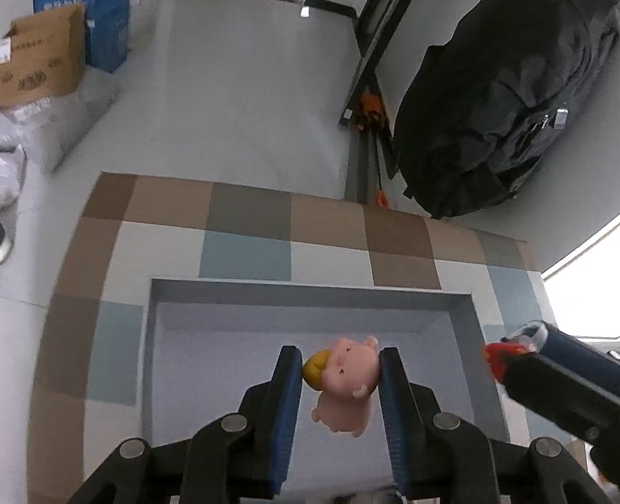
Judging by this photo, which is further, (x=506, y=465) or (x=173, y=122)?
(x=173, y=122)

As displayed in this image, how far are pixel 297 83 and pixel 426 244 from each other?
3.696 feet

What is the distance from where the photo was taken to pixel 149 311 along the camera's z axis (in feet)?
0.450

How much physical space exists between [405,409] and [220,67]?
1.358 metres

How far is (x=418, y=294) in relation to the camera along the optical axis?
0.183 metres

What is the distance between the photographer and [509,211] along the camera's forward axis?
1.648ft

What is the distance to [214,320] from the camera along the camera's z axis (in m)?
0.185

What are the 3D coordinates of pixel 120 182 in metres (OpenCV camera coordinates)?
(-0.152, -0.057, 0.238)

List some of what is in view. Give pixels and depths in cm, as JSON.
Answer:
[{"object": "grey open box", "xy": [206, 335], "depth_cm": 19.4}, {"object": "big black bag", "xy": [498, 102], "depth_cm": 36.1}, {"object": "yellow cap", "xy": [316, 370], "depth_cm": 11.3}]

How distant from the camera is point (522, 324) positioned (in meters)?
0.271

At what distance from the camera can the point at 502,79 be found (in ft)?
1.115

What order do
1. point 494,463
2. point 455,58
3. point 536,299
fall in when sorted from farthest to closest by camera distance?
1. point 455,58
2. point 536,299
3. point 494,463

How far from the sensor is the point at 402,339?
0.725 ft

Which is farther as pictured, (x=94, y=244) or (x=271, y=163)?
(x=271, y=163)

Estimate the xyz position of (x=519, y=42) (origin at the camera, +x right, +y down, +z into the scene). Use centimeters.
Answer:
(25.6, -27.4, 31.2)

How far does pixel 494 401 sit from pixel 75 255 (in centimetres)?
28.1

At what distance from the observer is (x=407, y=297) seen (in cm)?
18.6

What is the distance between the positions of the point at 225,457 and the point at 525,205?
55.6 centimetres
